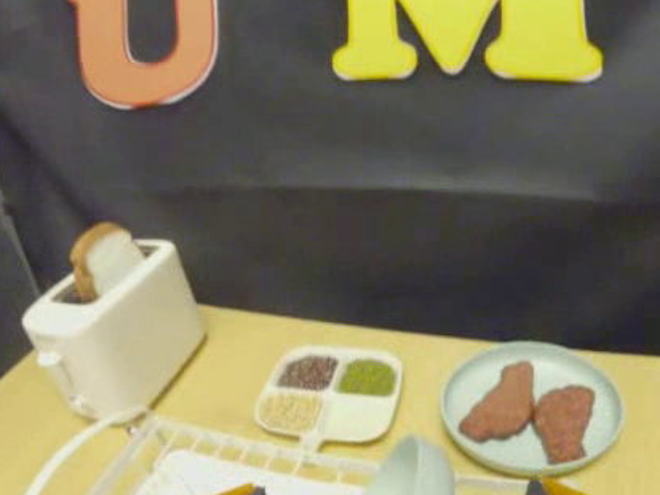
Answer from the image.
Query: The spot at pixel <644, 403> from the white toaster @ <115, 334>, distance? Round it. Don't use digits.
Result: sixty-one centimetres
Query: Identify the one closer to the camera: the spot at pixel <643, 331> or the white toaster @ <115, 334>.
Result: the white toaster @ <115, 334>
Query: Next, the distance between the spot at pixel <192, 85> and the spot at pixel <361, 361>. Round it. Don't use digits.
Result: fifty-one centimetres
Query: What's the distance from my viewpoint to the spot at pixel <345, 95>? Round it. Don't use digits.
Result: sixty-six centimetres
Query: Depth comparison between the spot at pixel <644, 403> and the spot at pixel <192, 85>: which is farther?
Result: the spot at pixel <192, 85>
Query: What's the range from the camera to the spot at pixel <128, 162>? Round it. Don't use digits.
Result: eighty-one centimetres
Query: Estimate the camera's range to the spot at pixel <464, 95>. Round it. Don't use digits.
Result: sixty-two centimetres
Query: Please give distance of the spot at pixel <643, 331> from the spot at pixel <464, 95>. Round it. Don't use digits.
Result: forty-nine centimetres
